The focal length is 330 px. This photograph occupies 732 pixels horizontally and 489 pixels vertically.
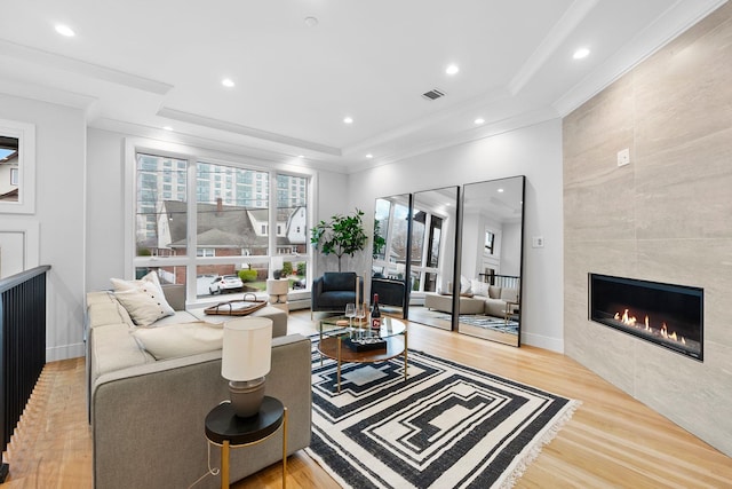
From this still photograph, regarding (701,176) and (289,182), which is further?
(289,182)

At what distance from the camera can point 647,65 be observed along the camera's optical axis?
247cm

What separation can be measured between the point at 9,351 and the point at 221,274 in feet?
11.0

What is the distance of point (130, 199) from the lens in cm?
418

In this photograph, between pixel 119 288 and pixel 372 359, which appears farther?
pixel 119 288

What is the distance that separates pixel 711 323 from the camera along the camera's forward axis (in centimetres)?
198

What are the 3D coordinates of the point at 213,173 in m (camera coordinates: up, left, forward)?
(1.10, 2.36, 5.03)

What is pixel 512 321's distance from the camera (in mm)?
3836

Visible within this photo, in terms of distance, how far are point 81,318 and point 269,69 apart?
321 centimetres

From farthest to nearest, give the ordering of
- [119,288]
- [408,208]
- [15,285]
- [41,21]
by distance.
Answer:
[408,208], [119,288], [41,21], [15,285]

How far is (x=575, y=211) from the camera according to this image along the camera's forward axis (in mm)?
3301

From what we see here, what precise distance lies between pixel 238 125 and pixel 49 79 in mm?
1889

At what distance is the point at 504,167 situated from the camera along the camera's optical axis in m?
4.05

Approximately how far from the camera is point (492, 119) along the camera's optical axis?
3934 millimetres

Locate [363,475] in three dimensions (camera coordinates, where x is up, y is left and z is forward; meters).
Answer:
(-1.18, 0.01, 1.66)

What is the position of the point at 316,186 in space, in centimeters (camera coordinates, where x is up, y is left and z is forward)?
(108, 92, 601)

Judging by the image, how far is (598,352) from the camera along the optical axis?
295 centimetres

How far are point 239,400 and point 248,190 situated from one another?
15.1 ft

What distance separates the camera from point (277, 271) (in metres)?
5.65

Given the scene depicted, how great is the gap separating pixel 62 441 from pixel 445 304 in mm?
3945

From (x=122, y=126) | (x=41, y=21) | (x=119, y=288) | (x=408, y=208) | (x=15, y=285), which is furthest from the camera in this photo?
(x=408, y=208)

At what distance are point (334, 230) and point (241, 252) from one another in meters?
1.61

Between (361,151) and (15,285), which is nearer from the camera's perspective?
(15,285)
